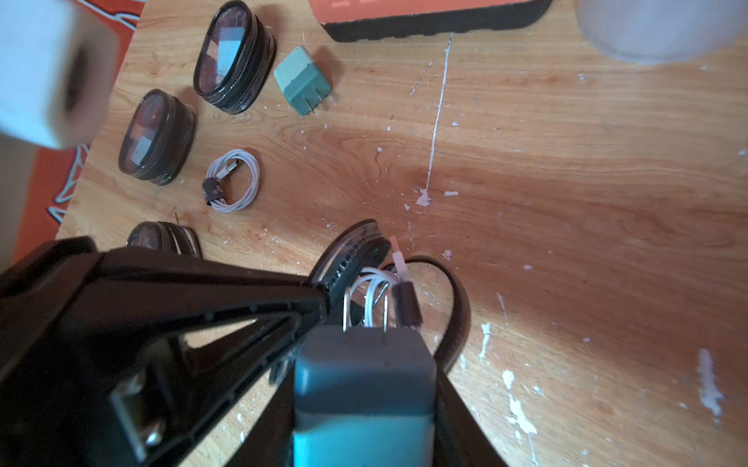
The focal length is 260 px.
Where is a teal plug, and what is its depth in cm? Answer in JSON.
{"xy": [364, 376], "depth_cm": 7.4}
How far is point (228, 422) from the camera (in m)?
0.237
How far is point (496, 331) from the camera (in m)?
0.171
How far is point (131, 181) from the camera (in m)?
0.370
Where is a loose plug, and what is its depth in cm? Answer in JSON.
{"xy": [301, 79], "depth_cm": 24.0}
